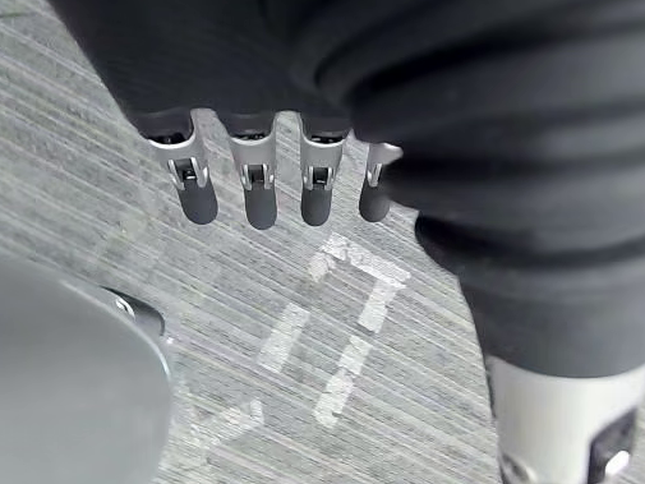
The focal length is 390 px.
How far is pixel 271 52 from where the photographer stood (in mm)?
70

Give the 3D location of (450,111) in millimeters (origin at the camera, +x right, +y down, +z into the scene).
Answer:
(17, -17, 51)

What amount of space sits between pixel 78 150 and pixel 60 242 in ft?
0.472

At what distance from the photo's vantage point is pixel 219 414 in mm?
551

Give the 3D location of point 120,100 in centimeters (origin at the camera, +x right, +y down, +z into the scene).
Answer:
(-4.7, -3.3, 9.2)

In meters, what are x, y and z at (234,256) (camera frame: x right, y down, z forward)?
(-0.136, 0.022, 0.608)

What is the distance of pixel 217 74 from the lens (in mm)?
78

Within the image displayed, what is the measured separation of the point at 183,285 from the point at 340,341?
0.255 m

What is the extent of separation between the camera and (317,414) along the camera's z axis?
0.575 meters

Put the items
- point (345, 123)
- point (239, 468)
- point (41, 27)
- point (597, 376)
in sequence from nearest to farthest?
point (597, 376) < point (345, 123) < point (239, 468) < point (41, 27)

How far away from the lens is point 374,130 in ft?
0.213

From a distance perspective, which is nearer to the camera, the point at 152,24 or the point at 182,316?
the point at 152,24

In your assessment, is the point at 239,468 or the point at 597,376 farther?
the point at 239,468

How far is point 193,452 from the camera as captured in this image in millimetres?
534

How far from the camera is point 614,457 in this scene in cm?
7.0

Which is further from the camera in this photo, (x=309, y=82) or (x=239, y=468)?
(x=239, y=468)

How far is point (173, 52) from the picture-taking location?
0.242ft

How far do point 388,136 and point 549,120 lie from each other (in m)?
0.024

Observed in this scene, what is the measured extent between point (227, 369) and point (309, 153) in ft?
1.562

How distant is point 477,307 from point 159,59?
75 mm

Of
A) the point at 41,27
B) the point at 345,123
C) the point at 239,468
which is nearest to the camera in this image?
the point at 345,123

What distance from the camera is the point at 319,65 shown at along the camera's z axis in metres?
0.065
